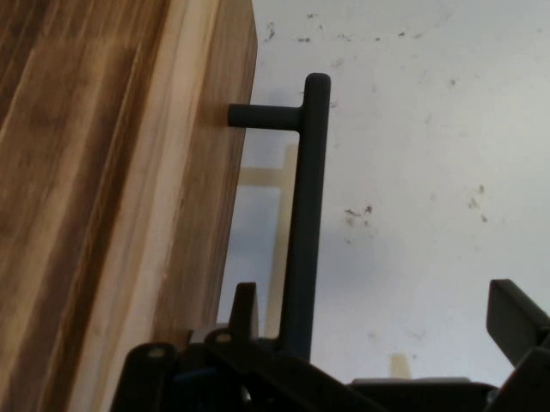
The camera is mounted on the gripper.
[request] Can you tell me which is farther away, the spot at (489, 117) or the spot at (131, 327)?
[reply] the spot at (489, 117)
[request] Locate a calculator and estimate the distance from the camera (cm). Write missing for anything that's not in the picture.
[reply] missing
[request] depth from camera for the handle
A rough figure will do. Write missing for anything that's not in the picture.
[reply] 26 cm
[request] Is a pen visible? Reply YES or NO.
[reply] NO
